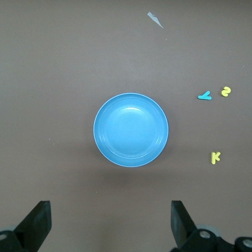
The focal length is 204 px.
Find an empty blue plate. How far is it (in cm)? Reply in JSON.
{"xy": [131, 129], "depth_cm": 55.3}
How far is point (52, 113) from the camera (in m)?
0.564
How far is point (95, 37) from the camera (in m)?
0.534
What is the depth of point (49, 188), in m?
0.590
